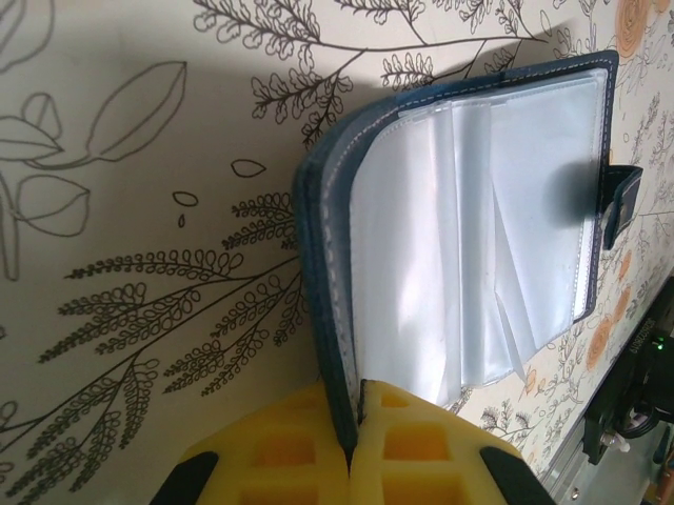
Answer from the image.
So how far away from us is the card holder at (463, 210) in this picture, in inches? About 4.5 in from the camera.
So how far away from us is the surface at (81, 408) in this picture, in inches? About 2.7 in from the camera.
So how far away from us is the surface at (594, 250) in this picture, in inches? About 6.4 in from the camera.
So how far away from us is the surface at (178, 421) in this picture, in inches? About 3.2 in from the camera.
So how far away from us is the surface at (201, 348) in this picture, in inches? About 3.2 in from the camera.
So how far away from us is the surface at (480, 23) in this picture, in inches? About 4.4 in from the camera.
